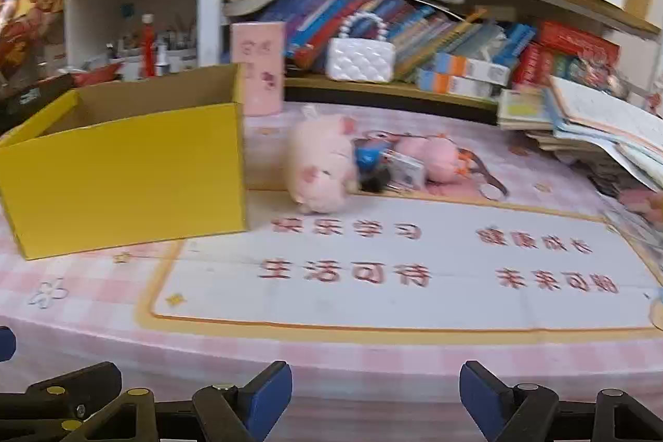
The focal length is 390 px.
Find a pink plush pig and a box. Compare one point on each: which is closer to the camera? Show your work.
Pink plush pig: pixel (322, 173), depth ≈ 33.5 cm
Box: pixel (117, 163), depth ≈ 24.7 cm
Depths: 24.7 < 33.5
Closer: box
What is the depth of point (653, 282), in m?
0.350
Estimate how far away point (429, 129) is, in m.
0.620
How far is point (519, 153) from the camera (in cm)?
59.4
